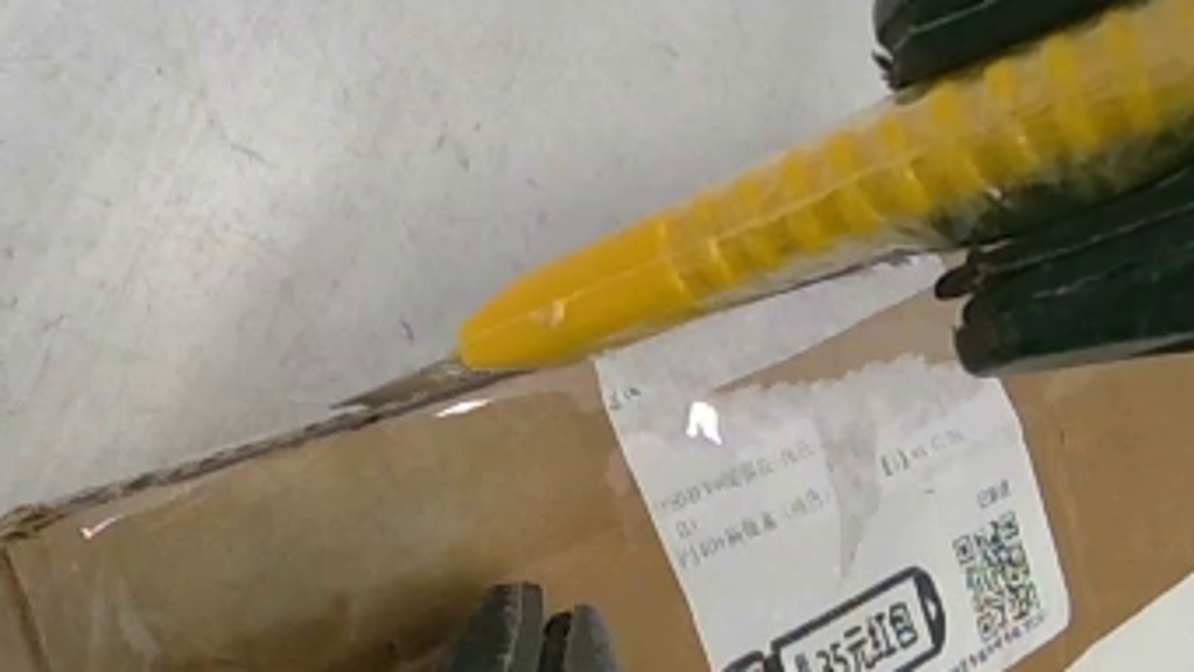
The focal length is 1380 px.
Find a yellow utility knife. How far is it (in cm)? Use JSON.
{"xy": [982, 145], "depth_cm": 9.9}
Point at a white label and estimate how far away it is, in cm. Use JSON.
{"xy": [842, 547], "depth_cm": 18.7}
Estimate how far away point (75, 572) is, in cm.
12.7
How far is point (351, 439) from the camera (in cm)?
14.5
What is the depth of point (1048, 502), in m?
0.216
